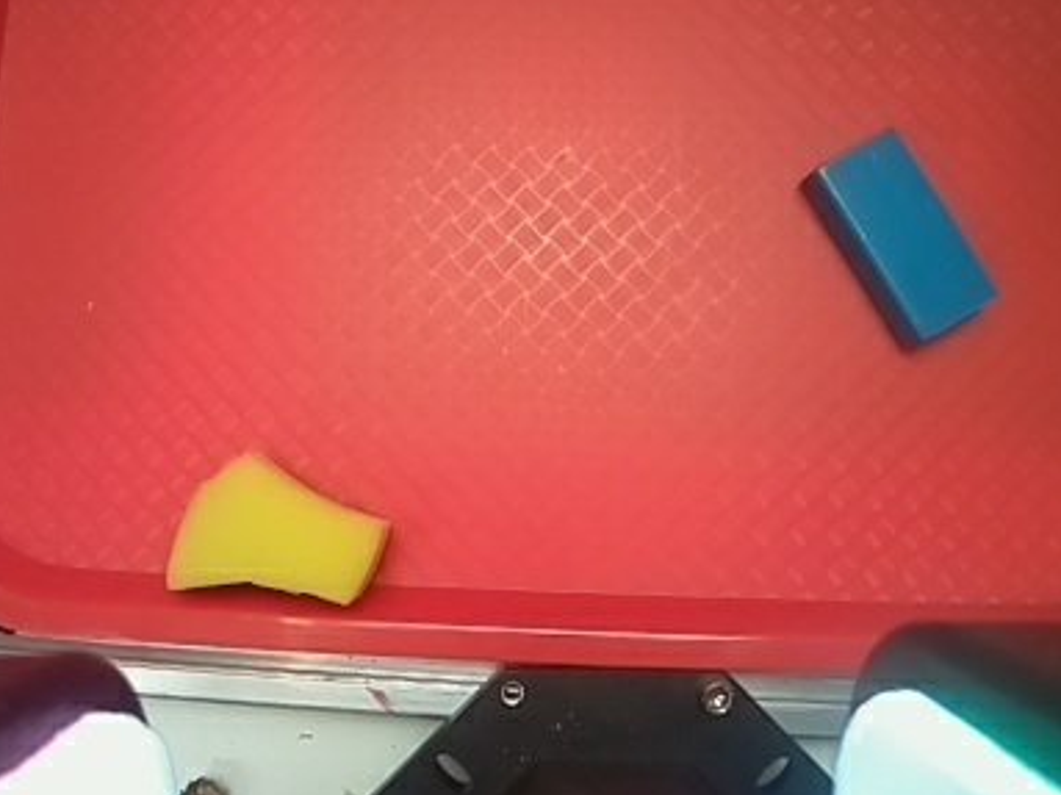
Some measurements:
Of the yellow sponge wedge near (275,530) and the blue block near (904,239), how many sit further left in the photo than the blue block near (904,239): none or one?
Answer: one
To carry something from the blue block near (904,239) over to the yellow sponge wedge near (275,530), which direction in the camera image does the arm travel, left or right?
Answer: left
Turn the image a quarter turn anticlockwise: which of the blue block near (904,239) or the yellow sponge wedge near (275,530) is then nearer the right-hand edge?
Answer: the yellow sponge wedge
